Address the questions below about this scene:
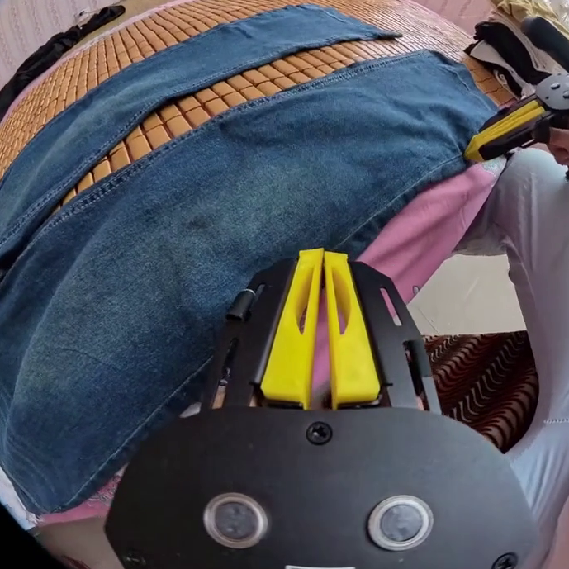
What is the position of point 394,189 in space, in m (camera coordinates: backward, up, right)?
(-0.214, 0.100, 0.115)

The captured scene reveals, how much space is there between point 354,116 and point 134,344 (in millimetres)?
332

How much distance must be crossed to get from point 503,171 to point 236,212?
0.480 metres

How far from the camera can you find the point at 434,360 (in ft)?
1.470

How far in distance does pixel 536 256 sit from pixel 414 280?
216 mm

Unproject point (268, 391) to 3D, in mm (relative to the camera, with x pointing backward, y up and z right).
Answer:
(-68, -32, -6)

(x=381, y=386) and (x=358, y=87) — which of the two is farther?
(x=358, y=87)

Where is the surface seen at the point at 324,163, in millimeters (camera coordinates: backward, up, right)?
(-210, 120, 38)

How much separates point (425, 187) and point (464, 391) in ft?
1.117

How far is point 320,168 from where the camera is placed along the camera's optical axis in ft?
0.687

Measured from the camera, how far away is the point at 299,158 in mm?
213

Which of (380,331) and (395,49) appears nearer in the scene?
(380,331)

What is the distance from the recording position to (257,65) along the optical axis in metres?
0.268

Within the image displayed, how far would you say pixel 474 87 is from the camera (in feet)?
0.911

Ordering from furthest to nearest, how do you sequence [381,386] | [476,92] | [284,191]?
[476,92]
[284,191]
[381,386]

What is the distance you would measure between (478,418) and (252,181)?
1.404 feet

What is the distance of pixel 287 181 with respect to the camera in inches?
8.29

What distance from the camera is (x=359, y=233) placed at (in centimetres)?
20.9

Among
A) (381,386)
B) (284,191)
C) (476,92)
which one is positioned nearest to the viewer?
(381,386)

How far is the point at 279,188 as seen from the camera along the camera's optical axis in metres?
0.210

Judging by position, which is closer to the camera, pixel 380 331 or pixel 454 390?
pixel 380 331

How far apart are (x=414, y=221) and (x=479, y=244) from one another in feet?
1.116

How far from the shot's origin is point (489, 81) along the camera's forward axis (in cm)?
31.4
